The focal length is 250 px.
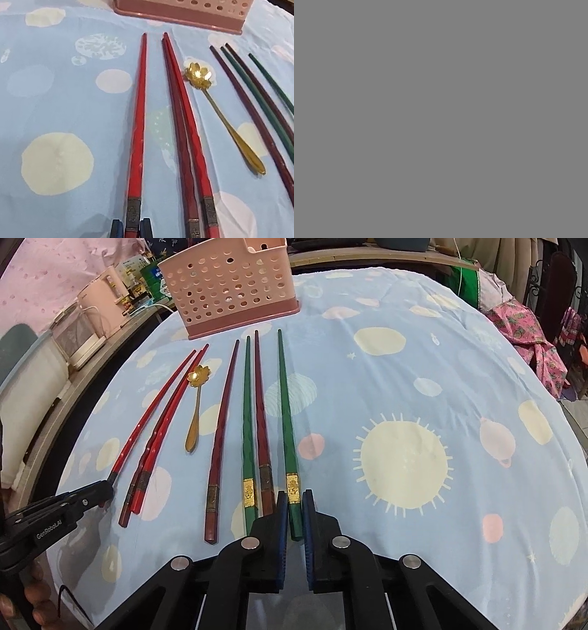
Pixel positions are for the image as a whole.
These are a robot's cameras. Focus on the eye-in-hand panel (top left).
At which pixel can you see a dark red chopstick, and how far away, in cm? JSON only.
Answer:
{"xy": [268, 140], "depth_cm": 19.4}

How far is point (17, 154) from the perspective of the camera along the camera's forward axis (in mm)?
146

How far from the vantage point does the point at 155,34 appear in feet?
0.900

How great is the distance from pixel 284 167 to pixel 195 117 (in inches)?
3.30

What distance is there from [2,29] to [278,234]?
1.089ft

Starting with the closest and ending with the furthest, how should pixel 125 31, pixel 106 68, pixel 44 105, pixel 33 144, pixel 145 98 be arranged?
1. pixel 33 144
2. pixel 44 105
3. pixel 145 98
4. pixel 106 68
5. pixel 125 31

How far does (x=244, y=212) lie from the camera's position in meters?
0.149

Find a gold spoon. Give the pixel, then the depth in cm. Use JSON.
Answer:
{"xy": [223, 117], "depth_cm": 20.3}

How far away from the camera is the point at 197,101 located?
21.1 cm

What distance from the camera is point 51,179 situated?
0.140m

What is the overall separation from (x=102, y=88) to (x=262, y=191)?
14.7 centimetres

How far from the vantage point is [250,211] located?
0.150 metres

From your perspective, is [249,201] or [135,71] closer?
[249,201]

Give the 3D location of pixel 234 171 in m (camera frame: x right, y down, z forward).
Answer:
(0.064, 0.036, 0.169)

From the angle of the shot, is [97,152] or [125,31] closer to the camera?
[97,152]

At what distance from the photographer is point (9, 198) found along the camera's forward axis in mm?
125

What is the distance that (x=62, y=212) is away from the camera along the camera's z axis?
0.128m

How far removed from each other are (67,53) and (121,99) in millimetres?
79

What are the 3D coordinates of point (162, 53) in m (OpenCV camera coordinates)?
(0.016, -0.067, 0.249)
